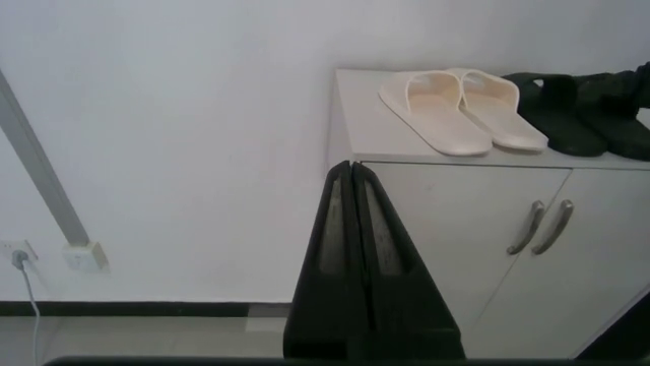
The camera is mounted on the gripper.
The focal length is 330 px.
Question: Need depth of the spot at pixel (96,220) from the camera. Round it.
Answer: 0.62 m

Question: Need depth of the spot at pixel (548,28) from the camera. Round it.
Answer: 0.49 m

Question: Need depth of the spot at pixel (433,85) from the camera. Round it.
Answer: 0.37 m

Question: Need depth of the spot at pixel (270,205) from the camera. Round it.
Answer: 0.62 m

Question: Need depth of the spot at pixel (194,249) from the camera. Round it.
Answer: 0.67 m

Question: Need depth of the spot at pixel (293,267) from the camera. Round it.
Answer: 0.72 m

